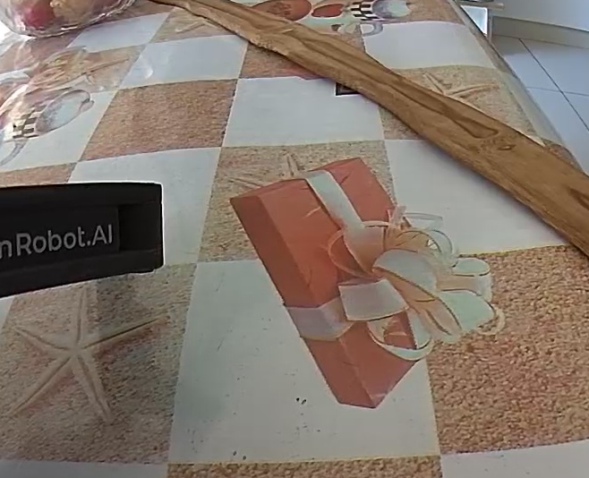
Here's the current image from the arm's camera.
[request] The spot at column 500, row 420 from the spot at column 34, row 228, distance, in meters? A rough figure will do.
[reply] 0.11 meters
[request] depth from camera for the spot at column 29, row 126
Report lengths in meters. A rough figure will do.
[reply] 0.25 meters
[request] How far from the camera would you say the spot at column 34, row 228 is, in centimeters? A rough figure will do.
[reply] 9 centimeters
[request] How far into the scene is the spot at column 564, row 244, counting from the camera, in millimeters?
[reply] 160 millimeters
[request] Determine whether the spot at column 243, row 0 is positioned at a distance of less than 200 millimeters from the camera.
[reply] nope
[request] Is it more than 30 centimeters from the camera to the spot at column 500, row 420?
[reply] nope
